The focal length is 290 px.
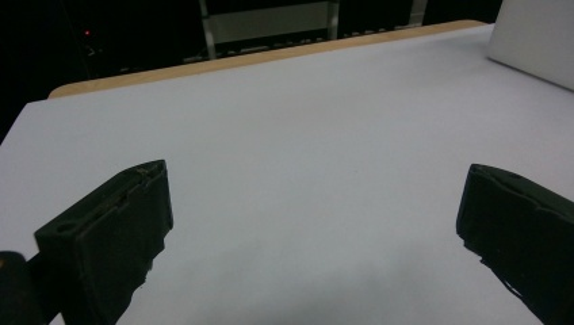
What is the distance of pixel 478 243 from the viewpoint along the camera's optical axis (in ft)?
0.262

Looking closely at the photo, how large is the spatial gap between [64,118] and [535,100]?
509 millimetres

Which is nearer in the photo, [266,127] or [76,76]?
[266,127]

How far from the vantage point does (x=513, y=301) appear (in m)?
0.155

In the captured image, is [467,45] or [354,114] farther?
[467,45]

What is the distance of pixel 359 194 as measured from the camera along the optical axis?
0.217m

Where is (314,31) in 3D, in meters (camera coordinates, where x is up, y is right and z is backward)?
(0.806, 0.170, -1.802)

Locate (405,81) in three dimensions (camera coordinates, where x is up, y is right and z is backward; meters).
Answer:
(0.099, 0.145, -0.359)

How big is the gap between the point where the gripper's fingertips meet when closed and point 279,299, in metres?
0.081

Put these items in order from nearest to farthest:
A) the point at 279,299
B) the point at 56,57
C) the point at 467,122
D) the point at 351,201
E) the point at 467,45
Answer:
the point at 279,299 < the point at 351,201 < the point at 467,122 < the point at 467,45 < the point at 56,57

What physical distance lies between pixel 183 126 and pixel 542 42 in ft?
1.367

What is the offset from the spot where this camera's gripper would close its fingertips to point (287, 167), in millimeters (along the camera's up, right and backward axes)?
(4, -9, -129)

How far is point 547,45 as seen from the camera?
0.337 metres

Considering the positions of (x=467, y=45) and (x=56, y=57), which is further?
(x=56, y=57)

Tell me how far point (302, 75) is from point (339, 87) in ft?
0.188

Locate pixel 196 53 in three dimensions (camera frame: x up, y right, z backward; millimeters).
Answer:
(660, -544, -1767)

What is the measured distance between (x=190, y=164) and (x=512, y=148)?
0.279 m

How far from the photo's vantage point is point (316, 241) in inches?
7.33

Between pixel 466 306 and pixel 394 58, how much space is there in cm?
35.3

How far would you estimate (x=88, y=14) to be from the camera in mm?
1616

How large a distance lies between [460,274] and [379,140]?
0.437 feet

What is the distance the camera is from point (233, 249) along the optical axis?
7.22 inches

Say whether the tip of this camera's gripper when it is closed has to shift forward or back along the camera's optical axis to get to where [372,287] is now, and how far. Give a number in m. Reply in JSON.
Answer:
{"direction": "forward", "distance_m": 0.049}

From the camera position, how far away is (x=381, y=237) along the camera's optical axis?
0.615 ft

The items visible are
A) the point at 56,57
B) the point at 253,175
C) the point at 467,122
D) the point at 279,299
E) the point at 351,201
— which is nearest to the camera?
the point at 279,299

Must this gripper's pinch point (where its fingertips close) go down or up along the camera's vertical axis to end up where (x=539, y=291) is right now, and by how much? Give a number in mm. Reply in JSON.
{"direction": "down", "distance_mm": 21}

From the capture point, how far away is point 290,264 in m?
0.175
